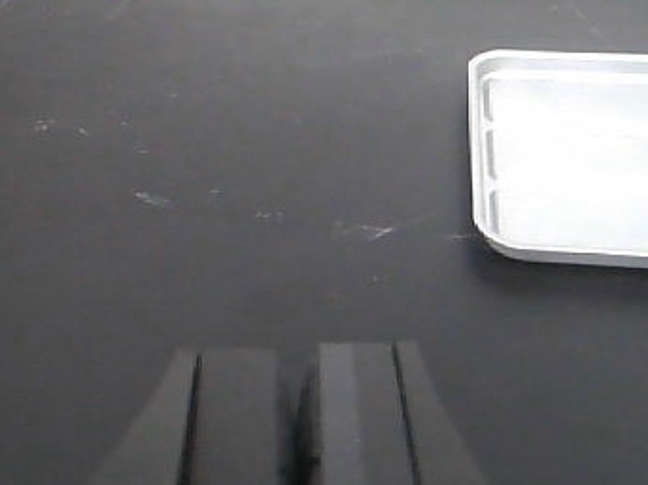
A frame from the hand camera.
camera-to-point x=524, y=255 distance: 353 mm
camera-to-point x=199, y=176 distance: 404 mm
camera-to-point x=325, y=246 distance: 367 mm
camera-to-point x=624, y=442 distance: 294 mm
